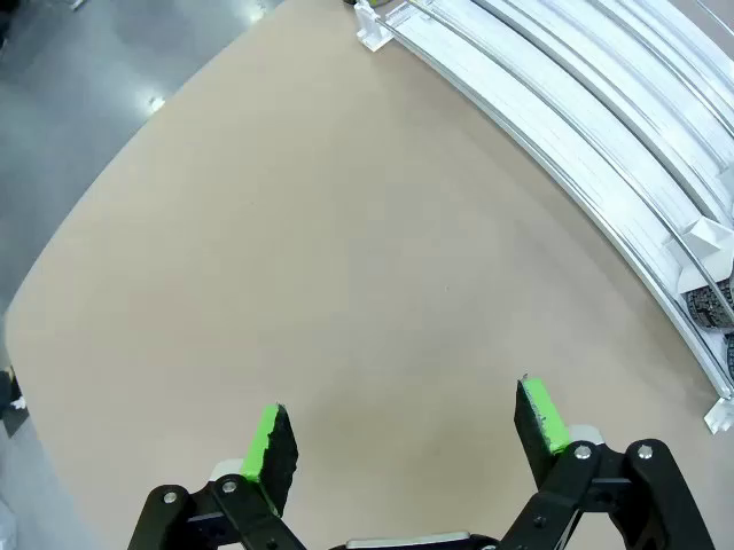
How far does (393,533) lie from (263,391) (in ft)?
0.416

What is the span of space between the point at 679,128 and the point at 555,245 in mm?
135

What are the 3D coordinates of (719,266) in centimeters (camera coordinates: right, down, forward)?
(19.0, -0.7, 16.5)

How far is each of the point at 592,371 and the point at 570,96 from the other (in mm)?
178

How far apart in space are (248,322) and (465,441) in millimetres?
158

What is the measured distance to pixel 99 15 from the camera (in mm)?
1665

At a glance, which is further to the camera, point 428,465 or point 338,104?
point 338,104

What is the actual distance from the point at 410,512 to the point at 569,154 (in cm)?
24.6

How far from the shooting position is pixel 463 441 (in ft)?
0.758

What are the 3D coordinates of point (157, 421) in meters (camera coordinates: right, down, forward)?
(-0.159, 0.107, 0.275)

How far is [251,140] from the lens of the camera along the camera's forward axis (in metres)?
0.283

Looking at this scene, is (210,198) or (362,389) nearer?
(362,389)

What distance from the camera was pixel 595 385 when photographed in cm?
21.8

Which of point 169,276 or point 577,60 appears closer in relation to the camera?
point 577,60

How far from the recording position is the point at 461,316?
0.787 ft

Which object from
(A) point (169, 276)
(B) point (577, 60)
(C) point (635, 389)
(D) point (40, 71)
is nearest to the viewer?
(C) point (635, 389)

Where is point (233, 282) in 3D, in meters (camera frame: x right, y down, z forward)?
(-0.091, 0.002, 0.273)

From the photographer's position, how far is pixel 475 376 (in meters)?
0.235

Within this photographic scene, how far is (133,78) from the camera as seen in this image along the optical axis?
1.492 meters

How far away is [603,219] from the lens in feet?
0.726

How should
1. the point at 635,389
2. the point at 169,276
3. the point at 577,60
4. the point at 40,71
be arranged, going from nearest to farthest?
the point at 635,389, the point at 577,60, the point at 169,276, the point at 40,71

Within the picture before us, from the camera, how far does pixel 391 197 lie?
257 mm

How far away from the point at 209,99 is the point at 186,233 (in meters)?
0.112
